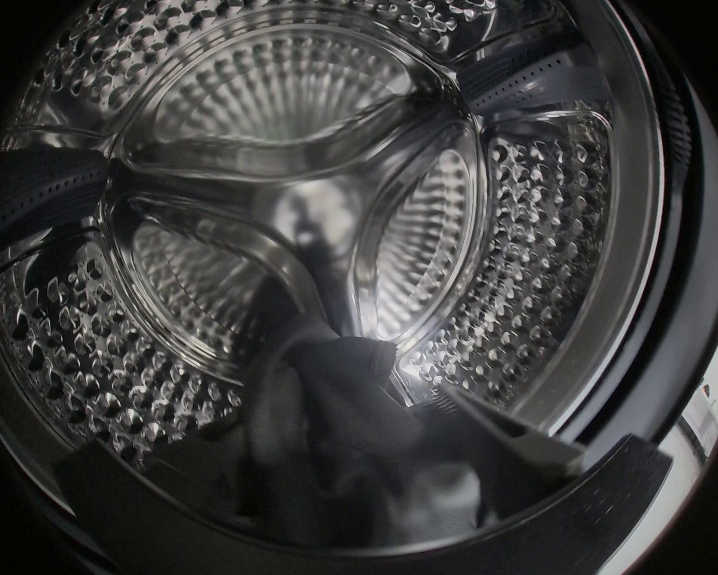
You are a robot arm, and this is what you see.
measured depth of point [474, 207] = 25.1 centimeters.
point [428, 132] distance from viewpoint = 18.3 centimeters.
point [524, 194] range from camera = 18.1 centimeters.
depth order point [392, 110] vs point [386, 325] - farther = Point [386, 325].
